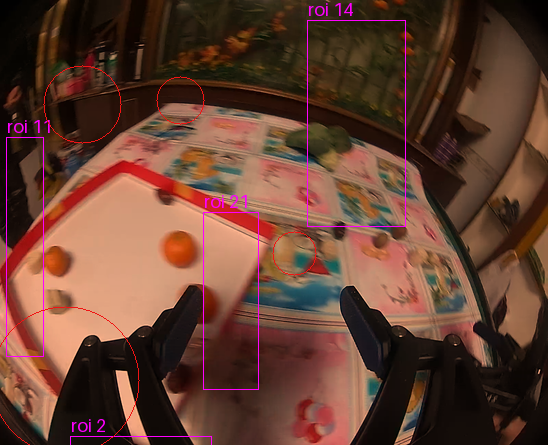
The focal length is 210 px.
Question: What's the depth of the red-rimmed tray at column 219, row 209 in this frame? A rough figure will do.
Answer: 0.24 m

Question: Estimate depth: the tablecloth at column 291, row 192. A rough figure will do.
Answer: 0.32 m

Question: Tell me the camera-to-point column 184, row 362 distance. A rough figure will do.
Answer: 0.12 m

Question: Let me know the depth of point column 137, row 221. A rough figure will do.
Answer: 0.21 m

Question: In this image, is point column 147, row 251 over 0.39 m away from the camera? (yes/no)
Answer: no

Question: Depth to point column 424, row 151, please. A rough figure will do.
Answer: 1.09 m

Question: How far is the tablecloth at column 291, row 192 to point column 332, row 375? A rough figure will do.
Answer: 0.26 m

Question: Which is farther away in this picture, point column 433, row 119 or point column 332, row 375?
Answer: point column 433, row 119

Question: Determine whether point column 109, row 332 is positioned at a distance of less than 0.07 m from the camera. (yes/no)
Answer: no

